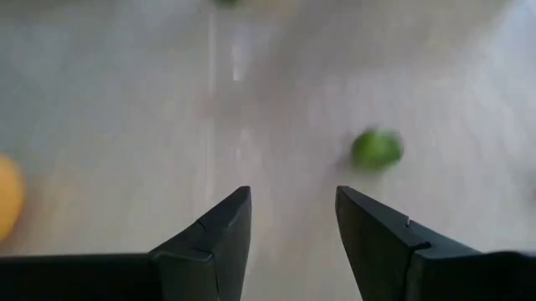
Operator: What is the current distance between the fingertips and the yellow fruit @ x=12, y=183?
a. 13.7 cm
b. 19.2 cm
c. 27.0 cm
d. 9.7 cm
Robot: b.
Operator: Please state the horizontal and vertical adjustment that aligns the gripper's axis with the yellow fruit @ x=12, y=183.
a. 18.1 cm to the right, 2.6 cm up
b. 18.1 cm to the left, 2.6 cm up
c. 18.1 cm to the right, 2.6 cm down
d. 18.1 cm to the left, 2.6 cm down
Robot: d.
